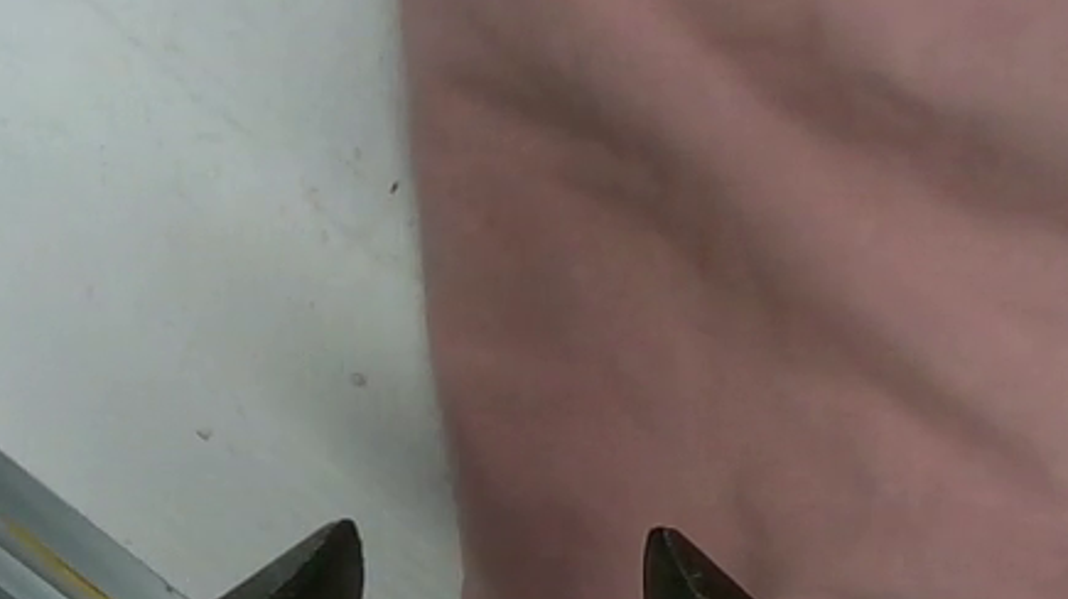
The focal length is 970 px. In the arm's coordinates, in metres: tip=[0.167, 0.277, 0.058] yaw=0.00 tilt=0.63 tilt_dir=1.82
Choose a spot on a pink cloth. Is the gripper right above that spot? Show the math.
Pink cloth: at (875, 177)
Spot straight below the gripper: (546, 471)
Gap right in the picture ≈ 0.057 m
Gap up in the picture ≈ 0.056 m
Picture right, in the arm's axes = (cos(yaw), sin(yaw)) = (cos(0.00), sin(0.00)) = (1.000, 0.000)
Picture up, in the arm's axes = (-sin(yaw), cos(yaw)) = (0.000, 1.000)
Move = gap right × picture right + gap up × picture up = 0.057 × (1.000, 0.000) + 0.056 × (0.000, 1.000) = (0.057, 0.056) m
Goal = tip + move = (0.167, 0.277) + (0.057, 0.056) = (0.224, 0.333) m
Length of the move = √(0.057² + 0.056²) = 0.080 m
Lined up (within 0.02 m)? 0.080 ≥ 0.02, so no
